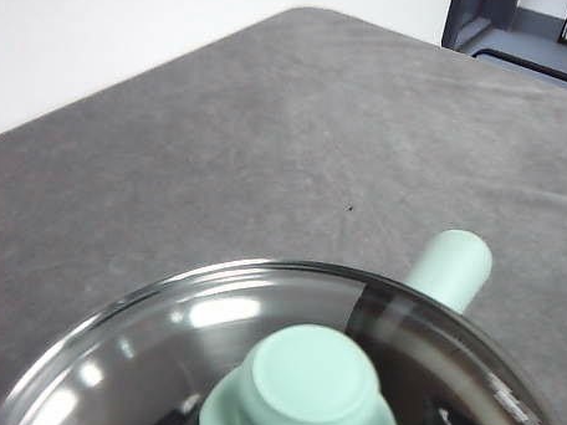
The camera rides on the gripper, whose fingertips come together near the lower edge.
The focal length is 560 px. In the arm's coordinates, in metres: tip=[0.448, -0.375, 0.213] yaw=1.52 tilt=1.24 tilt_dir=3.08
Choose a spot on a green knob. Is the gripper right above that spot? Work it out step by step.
Green knob: at (297, 419)
Going straight down, the gripper lands at: (317, 417)
Error right in the image ≈ -0.005 m
Error up in the image ≈ -0.004 m
Image right, in the arm's axes = (cos(yaw), sin(yaw)) = (cos(1.52), sin(1.52)) = (0.051, 0.999)
Image up, in the arm's axes = (-sin(yaw), cos(yaw)) = (-0.999, 0.051)
Move = error right × image right + error up × image up = -0.005 × (0.051, 0.999) + (-0.004) × (-0.999, 0.051) = (0.004, -0.005) m
New position = tip + move = (0.448, -0.375) + (0.004, -0.005) = (0.452, -0.380) m
Length of the move = √(0.004² + (-0.005)²) = 0.006 m
Lined up (within 0.02 m)? 0.006 < 0.02, so yes
